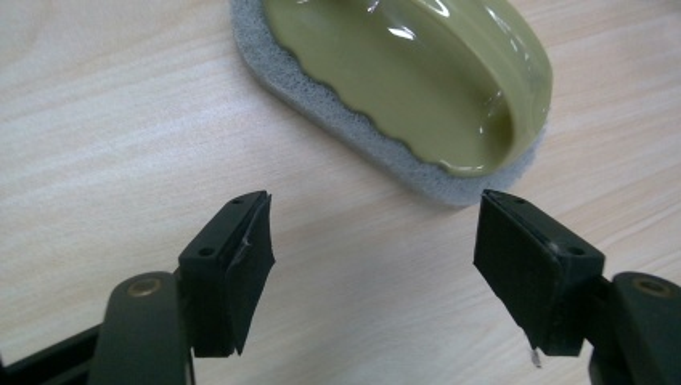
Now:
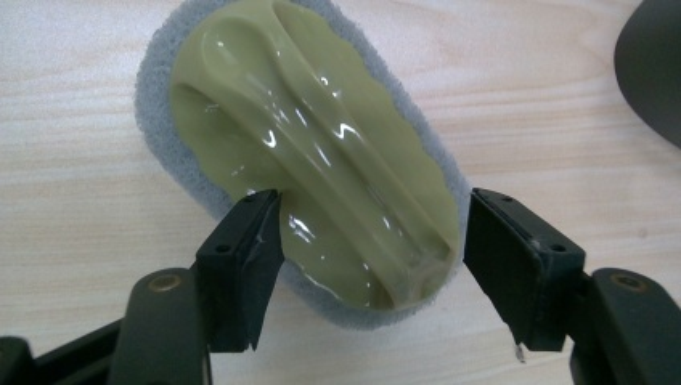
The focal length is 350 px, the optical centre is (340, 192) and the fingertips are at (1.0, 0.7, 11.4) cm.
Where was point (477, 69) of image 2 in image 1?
out of view
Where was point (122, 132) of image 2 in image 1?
[221, 76]
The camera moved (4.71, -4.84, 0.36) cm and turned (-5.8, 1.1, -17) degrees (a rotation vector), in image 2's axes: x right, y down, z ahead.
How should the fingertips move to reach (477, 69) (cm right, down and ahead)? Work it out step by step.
Same point in image 1: out of view, so can't triangulate
Depth by eye ≈ 15.1 cm
Right of the camera = (x - centre x) × depth / focal length = (477 - 340) × 15.1 / 350 = 5.9 cm
Down from the camera = (y - centre y) × depth / focal length = (69 - 192) × 15.1 / 350 = -5.3 cm
From the fingertips = (right, down, depth) - fingertips = (5.9, -5.3, 15.1) - (1.0, 0.7, 11.4) = (4.9, -6.0, 3.7) cm
Would the fingertips close on that exact spot? no
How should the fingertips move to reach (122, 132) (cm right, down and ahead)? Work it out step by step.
Same point in image 1: (221, 76)
Lens distortion: small
Corrected for the turn = (221, 76) rotated by (5.8, -1.1, 17) degrees = (255, 2)
Shift in x = 255 - 122 = 133 px
Pixels from centre = 255 - 340 = -85 px
Depth = (focal length × move right - pixels from centre × move ahead) / shift = (350 × 4.71 - (-85) × 0.36) / 133 = (1648.5 - (-30.6)) / 133 = 1679.1 / 133 = 12.6 cm
Right of the camera = (x - centre x) × depth / focal length = (122 - 340) × 12.6 / 350 = -7.8 cm
Down from the camera = (y - centre y) × depth / focal length = (132 - 192) × 12.6 / 350 = -2.2 cm
From the fingertips = (right, down, depth) - fingertips = (-7.8, -2.2, 12.6) - (1.0, 0.7, 11.4) = (-8.8, -2.9, 1.2) cm
Would the fingertips close on that exact spot? no
